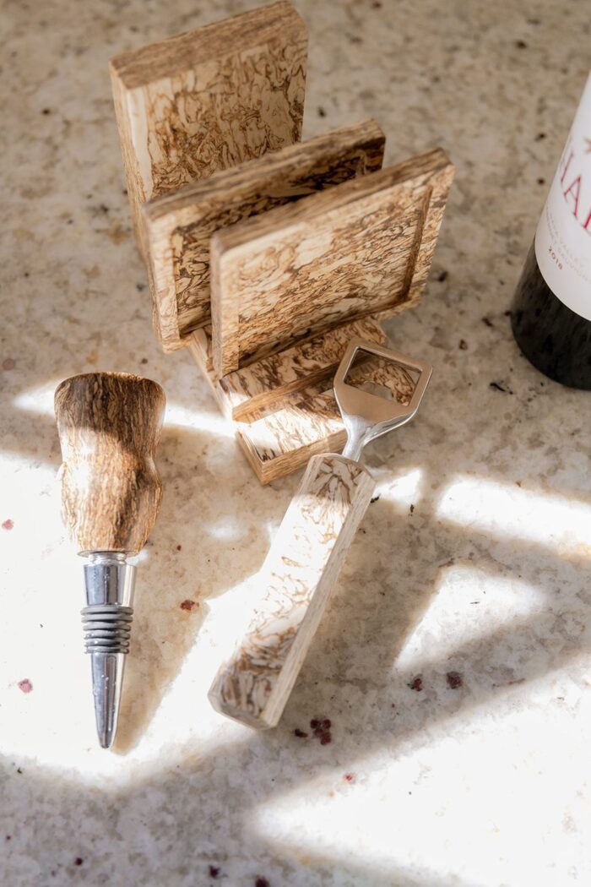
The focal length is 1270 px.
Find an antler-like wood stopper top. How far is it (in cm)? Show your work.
Location: (110, 458)
Opposite edges: (108, 372), (110, 550)
Apparent span = sqrt((110 - 108)**2 + (550 - 372)**2) = 178 px
Physical span ~ 5.5 cm
Depth = focal length * physical span / apparent span = 1270 * 5.5 / 178 = 39.2 cm
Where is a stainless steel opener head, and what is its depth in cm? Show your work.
Location: (372, 405)
Opposite edges: (347, 457), (396, 351)
Apparent span = sqrt((396 - 347)**2 + (457 - 351)**2) = 117 px
Physical span ~ 3.7 cm
Depth = focal length * physical span / apparent span = 1270 * 3.7 / 117 = 40.2 cm
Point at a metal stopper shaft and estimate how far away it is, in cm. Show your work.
Location: (108, 633)
Opposite edges: (106, 747), (108, 552)
Apparent span = sqrt((108 - 106)**2 + (747 - 552)**2) = 195 px
Physical span ~ 5.9 cm
Depth = focal length * physical span / apparent span = 1270 * 5.9 / 195 = 38.4 cm
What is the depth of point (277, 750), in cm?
39.7
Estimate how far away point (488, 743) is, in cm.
40.2
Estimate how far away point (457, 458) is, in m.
0.439
